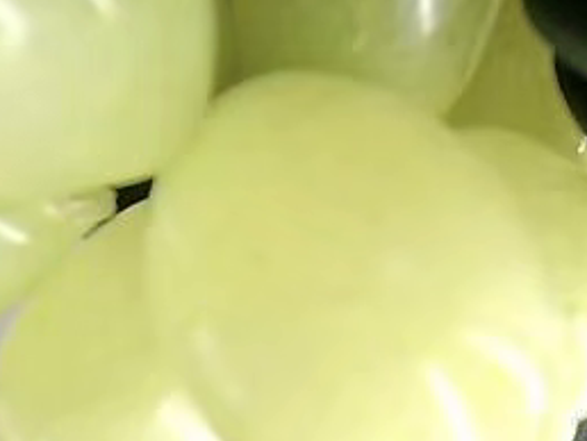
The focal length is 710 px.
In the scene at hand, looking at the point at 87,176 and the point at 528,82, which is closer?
the point at 87,176

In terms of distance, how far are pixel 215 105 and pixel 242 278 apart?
0.058 ft

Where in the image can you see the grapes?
[308,278]

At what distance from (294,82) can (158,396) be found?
33mm

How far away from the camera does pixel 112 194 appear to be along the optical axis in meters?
0.075

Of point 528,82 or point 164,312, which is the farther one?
point 528,82

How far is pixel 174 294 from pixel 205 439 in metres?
0.019

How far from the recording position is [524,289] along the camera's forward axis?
2.28 inches

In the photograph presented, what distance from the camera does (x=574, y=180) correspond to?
81 millimetres

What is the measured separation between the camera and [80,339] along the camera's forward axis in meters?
0.076

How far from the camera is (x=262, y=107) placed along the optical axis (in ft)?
0.216

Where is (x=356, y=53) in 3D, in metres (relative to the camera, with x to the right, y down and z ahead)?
(0.006, -0.016, 0.075)

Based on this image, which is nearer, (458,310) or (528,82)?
(458,310)

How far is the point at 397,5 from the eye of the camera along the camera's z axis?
0.073m

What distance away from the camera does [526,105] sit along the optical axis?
9.8cm

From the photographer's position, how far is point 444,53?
7.6 centimetres

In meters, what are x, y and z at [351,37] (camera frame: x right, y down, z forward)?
(0.006, -0.018, 0.074)
